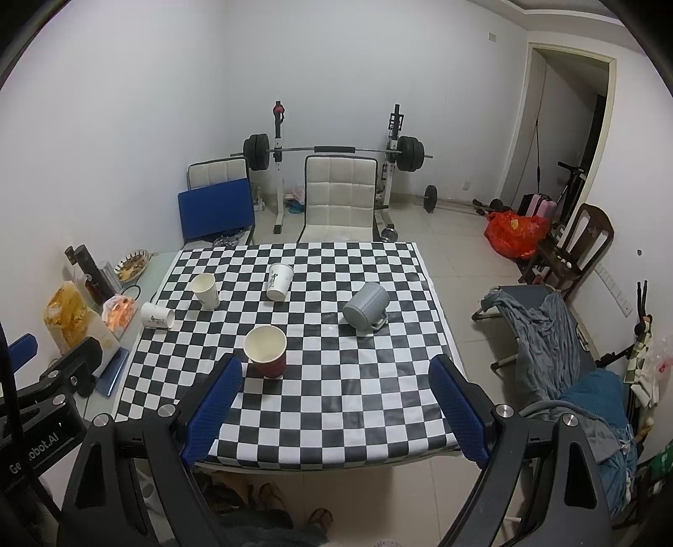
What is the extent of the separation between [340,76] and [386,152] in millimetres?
828

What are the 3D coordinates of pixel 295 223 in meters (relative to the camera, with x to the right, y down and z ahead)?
(-0.348, -0.557, 2.299)

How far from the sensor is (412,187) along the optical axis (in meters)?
2.576

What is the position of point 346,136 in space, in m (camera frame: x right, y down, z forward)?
(0.113, -1.384, 2.146)

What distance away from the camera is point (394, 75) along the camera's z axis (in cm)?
170.8

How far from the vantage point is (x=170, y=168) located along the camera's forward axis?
1123 mm

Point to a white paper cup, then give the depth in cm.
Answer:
(156, 314), 58.6 cm

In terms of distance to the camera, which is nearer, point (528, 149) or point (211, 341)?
point (211, 341)

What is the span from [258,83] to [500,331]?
2761 mm

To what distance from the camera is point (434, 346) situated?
0.620 m

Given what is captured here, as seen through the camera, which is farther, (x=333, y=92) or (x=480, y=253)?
(x=480, y=253)

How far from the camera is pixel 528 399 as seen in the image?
37.63 inches

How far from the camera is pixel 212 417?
84mm

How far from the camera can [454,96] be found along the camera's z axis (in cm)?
181.8

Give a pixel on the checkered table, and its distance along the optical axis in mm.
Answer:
(336,404), 514 mm

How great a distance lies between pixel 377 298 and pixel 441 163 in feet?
7.914

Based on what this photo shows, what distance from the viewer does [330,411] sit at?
50.3cm

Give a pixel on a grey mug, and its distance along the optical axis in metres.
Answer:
(364,309), 0.611 metres

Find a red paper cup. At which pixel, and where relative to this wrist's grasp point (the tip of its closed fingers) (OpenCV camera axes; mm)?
[266,351], offset (-137, 96, 366)

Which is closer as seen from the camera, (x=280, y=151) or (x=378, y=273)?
(x=378, y=273)

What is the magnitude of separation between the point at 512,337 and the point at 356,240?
4.195 ft
